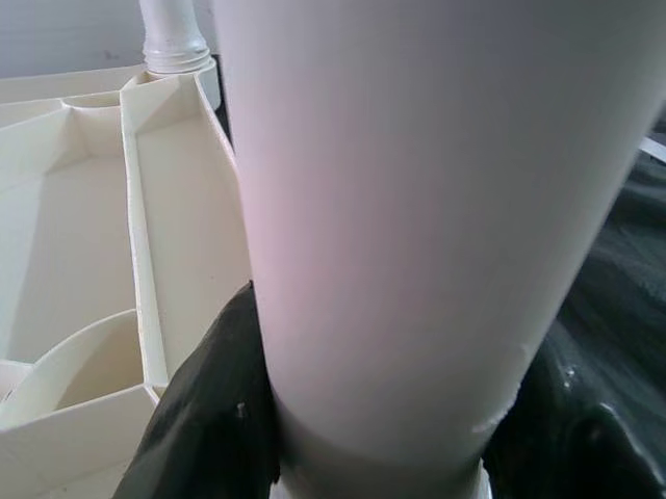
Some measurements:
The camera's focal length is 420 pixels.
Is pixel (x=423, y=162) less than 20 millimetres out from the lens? no
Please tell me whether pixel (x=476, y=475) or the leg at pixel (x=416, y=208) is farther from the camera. pixel (x=476, y=475)
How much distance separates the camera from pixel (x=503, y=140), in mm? 42 millimetres
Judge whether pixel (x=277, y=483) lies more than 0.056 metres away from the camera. yes
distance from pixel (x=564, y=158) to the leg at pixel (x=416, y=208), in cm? 1.6 centimetres
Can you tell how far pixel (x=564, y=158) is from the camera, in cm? 4.3 centimetres
